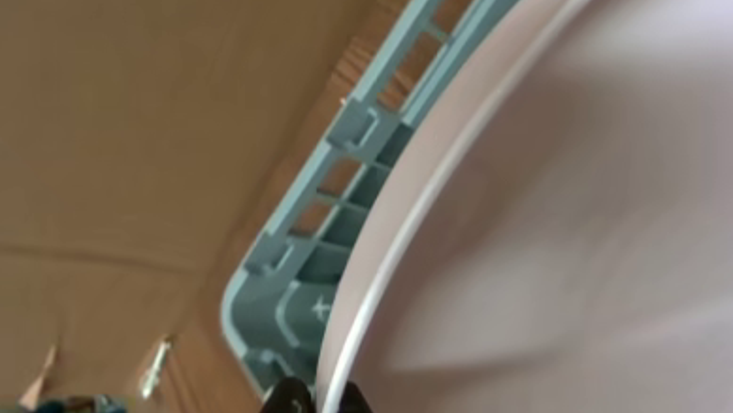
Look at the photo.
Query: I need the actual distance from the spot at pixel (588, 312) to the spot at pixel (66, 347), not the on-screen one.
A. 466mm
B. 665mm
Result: A. 466mm
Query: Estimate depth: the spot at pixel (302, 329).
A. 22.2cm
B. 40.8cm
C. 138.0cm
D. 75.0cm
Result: B. 40.8cm
